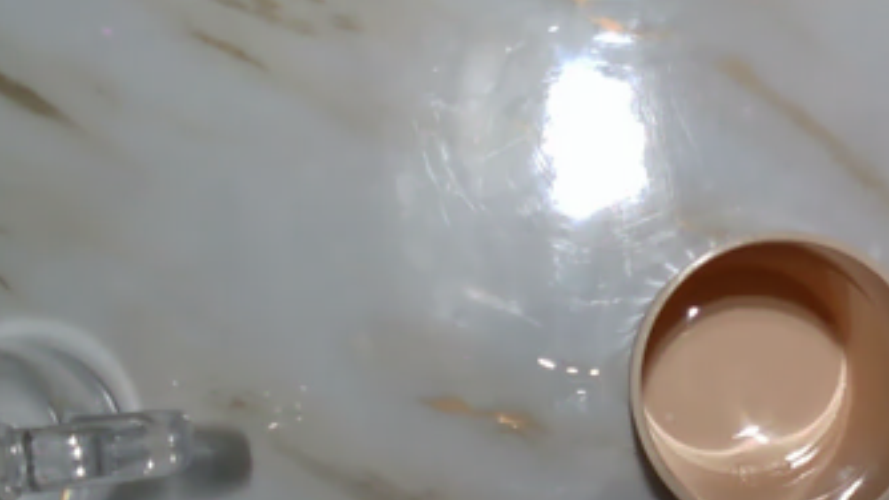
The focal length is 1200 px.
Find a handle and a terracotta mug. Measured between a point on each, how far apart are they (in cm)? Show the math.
Handle: at (105, 448), depth ≈ 34.6 cm
Terracotta mug: at (783, 363), depth ≈ 41.7 cm
Offset in the image plane ≈ 20.7 cm
Depth offset = 41.7 − 34.6 = 7.1 cm
Straight-line distance = √(offset in the image plane² + depth offset²) = √(20.7² + 7.1²) = 21.9 cm
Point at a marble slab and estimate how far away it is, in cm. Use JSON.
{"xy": [310, 121], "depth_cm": 42.3}
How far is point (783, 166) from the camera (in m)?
0.42
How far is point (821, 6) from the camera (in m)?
0.42
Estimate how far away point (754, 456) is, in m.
0.42
